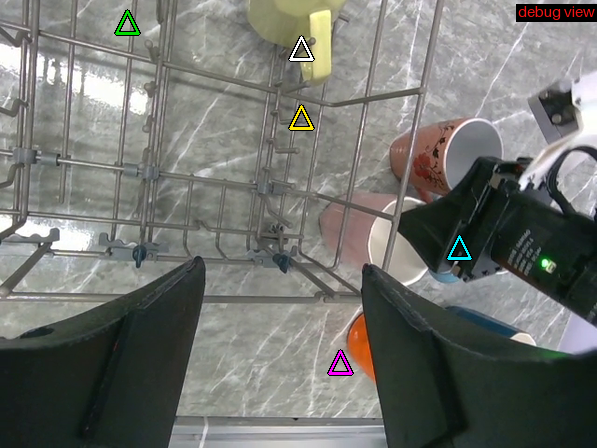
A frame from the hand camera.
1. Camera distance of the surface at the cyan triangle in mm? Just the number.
294
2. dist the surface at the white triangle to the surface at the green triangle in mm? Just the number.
160
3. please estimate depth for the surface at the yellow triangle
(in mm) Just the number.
386
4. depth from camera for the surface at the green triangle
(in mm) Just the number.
307
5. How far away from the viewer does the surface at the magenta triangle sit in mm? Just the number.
473
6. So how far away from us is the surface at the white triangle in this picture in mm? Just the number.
264
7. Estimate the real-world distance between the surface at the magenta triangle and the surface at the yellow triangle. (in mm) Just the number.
309
